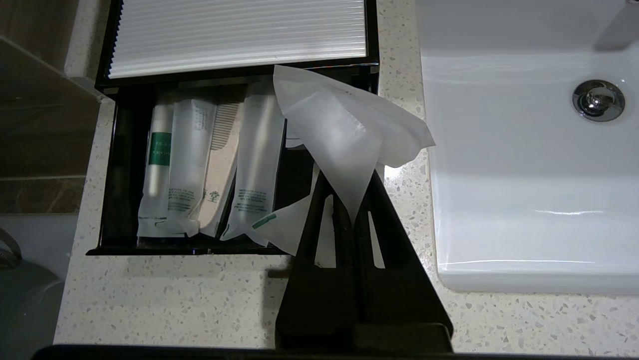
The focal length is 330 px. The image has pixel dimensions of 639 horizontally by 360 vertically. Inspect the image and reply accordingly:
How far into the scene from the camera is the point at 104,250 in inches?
8.98

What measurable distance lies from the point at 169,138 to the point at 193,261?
10.4cm

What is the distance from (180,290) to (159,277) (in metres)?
0.022

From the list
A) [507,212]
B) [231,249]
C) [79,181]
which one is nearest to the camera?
[231,249]

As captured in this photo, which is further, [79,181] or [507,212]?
[79,181]

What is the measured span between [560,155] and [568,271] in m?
0.100

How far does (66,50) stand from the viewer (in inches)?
11.19

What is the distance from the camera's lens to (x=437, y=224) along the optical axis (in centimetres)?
28.3

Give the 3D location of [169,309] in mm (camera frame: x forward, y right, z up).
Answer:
(262, -122, -101)

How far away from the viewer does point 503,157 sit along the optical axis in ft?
0.941

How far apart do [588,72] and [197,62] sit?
0.346m

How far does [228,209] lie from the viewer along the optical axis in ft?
0.859

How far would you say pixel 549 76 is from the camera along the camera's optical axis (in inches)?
11.78

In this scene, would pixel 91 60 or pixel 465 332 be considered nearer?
pixel 465 332

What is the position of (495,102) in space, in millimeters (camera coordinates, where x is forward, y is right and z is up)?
(297, 162, 76)

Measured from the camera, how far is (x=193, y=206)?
0.819ft

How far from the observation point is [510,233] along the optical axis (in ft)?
0.907
